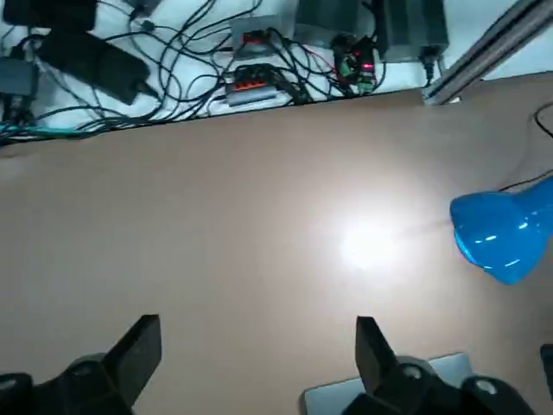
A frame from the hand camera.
[request] camera to the spot at (315, 221) distance pls
In cm, please.
[reply] 62.0 centimeters
[request] Taking 46 centimeters as the threshold, is the spot at (353, 277) beyond it from the camera? True or false?
[reply] true
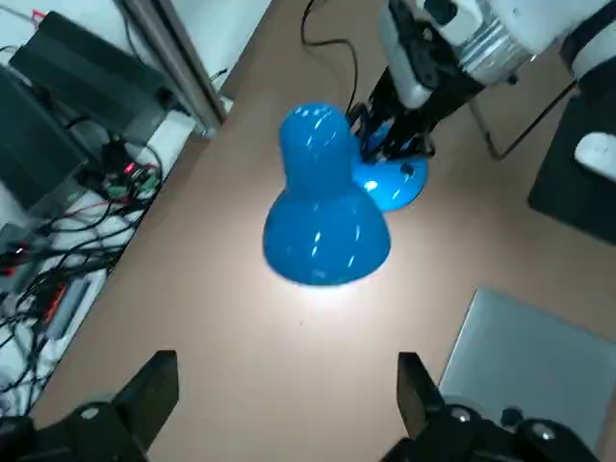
[request] camera to the spot at (23, 52) distance pls
In cm, please.
[reply] 60.4 centimeters
[request] Taking 55 centimeters as the threshold, is the slick lampshade at (325, 217) beyond it from the camera? True or false?
[reply] false
